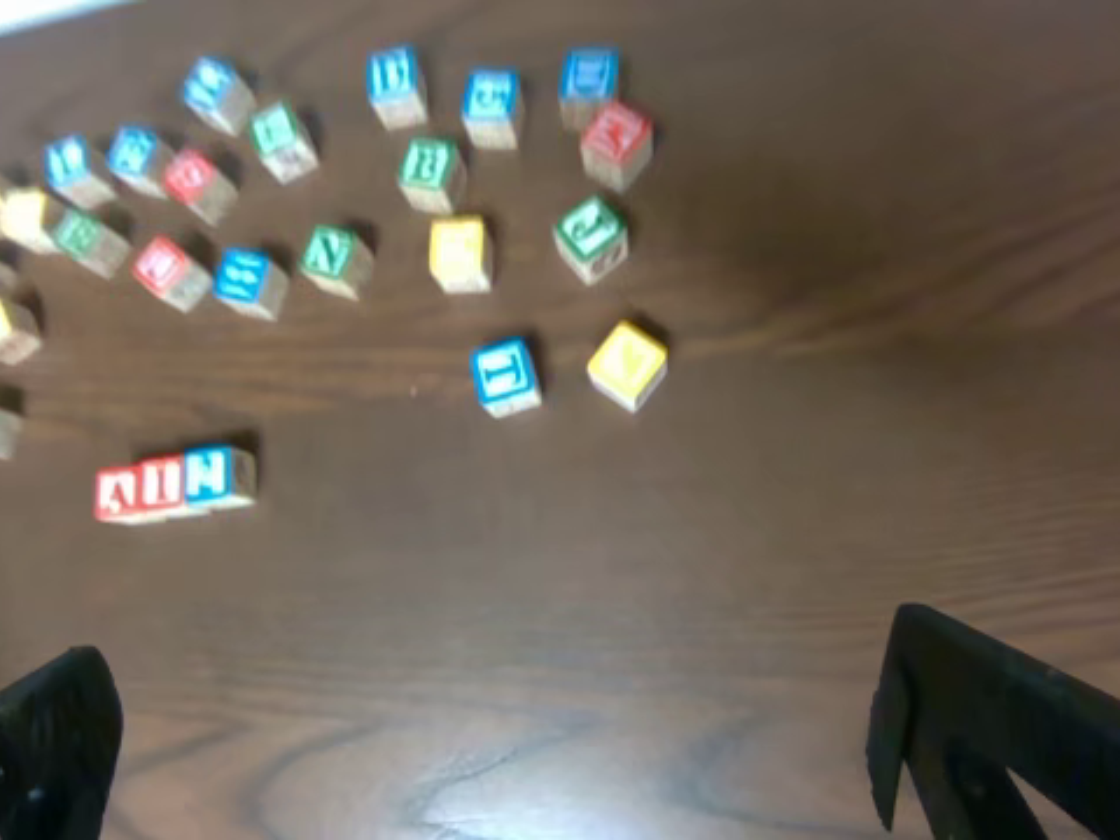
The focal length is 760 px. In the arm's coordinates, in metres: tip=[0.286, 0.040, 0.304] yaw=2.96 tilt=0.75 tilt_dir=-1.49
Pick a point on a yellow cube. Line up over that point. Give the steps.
Yellow cube: pixel (460, 234)
Spot straight below the gripper: (622, 653)
Offset right in the image ≈ -0.076 m
Offset up in the image ≈ 0.227 m
Image right, in the arm's axes = (cos(yaw), sin(yaw)) = (cos(2.96), sin(2.96)) = (-0.984, 0.181)
Image up, in the arm's axes = (-sin(yaw), cos(yaw)) = (-0.181, -0.984)
Move = offset right × image right + offset up × image up = -0.076 × (-0.984, 0.181) + 0.227 × (-0.181, -0.984) = (0.034, -0.237) m
Target = tip + move = (0.286, 0.040) + (0.034, -0.237) = (0.320, -0.197) m
Distance to move = √(0.034² + (-0.237)²) = 0.239 m
Lined up to begin with (within 0.02 m)? 0.239 ≥ 0.02, so no
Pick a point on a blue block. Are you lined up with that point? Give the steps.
Blue block: pixel (491, 96)
Spot straight below the gripper: (622, 653)
Offset right in the image ≈ -0.057 m
Offset up in the image ≈ 0.313 m
Image right, in the arm's axes = (cos(yaw), sin(yaw)) = (cos(2.96), sin(2.96)) = (-0.984, 0.181)
Image up, in the arm's axes = (-sin(yaw), cos(yaw)) = (-0.181, -0.984)
Move = offset right × image right + offset up × image up = -0.057 × (-0.984, 0.181) + 0.313 × (-0.181, -0.984) = (-0.001, -0.318) m
Target = tip + move = (0.286, 0.040) + (-0.001, -0.318) = (0.285, -0.278) m
Distance to move = √((-0.001)² + (-0.318)²) = 0.318 m
Lined up (within 0.02 m)? 0.318 ≥ 0.02, so no
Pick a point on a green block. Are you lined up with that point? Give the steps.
Green block: pixel (589, 225)
Spot straight below the gripper: (622, 653)
Offset right in the image ≈ -0.004 m
Offset up in the image ≈ 0.223 m
Image right, in the arm's axes = (cos(yaw), sin(yaw)) = (cos(2.96), sin(2.96)) = (-0.984, 0.181)
Image up, in the arm's axes = (-sin(yaw), cos(yaw)) = (-0.181, -0.984)
Move = offset right × image right + offset up × image up = -0.004 × (-0.984, 0.181) + 0.223 × (-0.181, -0.984) = (-0.036, -0.220) m
Target = tip + move = (0.286, 0.040) + (-0.036, -0.220) = (0.250, -0.180) m
Distance to move = √((-0.036)² + (-0.220)²) = 0.223 m
Lined up (within 0.02 m)? 0.223 ≥ 0.02, so no
